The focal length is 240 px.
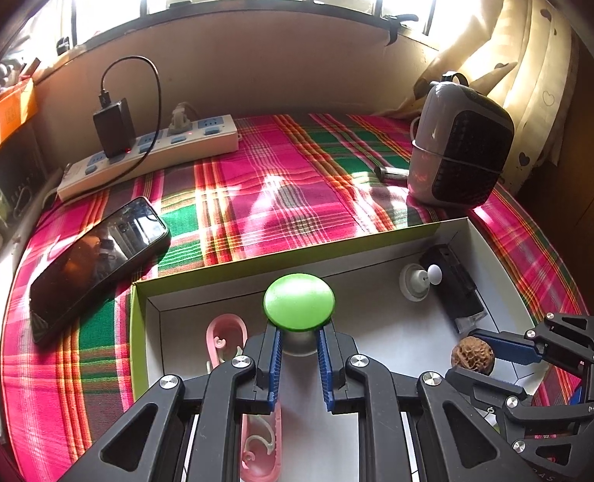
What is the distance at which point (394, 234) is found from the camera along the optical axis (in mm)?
143

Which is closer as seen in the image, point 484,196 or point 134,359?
point 134,359

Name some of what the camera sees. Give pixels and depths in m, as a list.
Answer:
- white box [375,240]: 0.140 m
- plaid-covered table [283,193]: 0.214 m

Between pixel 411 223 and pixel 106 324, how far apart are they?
0.262 m

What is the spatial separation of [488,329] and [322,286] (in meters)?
0.147

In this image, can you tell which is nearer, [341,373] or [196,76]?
[341,373]

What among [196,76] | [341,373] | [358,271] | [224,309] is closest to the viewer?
[341,373]

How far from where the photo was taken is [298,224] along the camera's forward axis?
0.187 meters

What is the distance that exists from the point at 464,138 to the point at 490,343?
0.167 meters

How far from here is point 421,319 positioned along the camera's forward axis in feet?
0.455

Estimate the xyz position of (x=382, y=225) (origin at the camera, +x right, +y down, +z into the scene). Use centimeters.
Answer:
(7.3, -1.4, 19.5)

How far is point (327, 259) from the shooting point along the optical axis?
0.454 ft

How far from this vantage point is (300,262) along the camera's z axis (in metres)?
0.132

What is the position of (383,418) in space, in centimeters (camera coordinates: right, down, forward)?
(2.4, 4.8, 4.8)

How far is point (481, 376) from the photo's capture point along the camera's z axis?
0.085 metres

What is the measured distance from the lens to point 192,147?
0.237 meters

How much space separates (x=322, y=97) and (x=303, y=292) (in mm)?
406

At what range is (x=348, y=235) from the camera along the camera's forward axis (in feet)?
0.604
